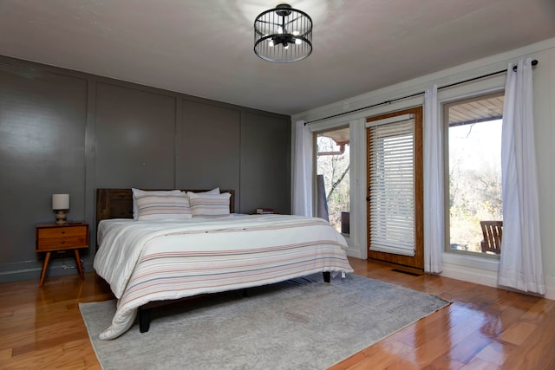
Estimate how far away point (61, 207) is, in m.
3.424
